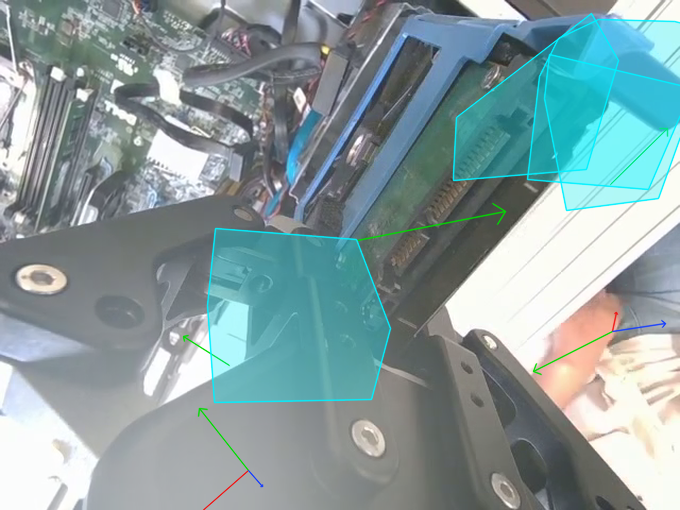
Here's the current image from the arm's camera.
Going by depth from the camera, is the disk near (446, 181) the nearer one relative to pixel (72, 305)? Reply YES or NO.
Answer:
NO
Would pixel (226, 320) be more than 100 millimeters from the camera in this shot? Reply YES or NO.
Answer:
YES
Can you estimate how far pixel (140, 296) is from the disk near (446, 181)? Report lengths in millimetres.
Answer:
My estimate is 68 millimeters.
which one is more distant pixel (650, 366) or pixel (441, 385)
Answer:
That would be pixel (650, 366).
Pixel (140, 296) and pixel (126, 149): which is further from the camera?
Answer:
Pixel (126, 149) is deeper.
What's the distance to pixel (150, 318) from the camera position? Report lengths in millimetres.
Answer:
The depth is 68 millimeters.
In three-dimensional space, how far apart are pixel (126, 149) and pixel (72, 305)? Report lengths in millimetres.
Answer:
Roughly 342 millimeters in a straight line.
